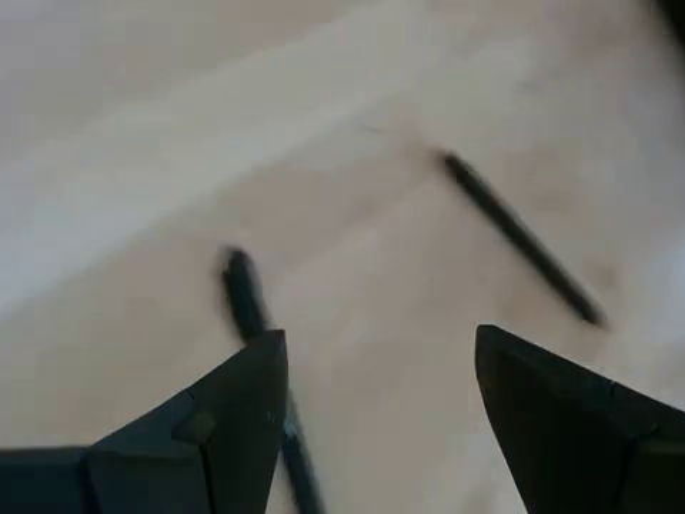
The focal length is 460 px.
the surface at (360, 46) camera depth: 0.244 m
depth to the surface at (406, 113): 0.248 m
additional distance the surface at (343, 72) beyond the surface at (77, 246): 0.068 m
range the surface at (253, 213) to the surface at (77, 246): 0.069 m
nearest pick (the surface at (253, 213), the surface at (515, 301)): The surface at (253, 213)
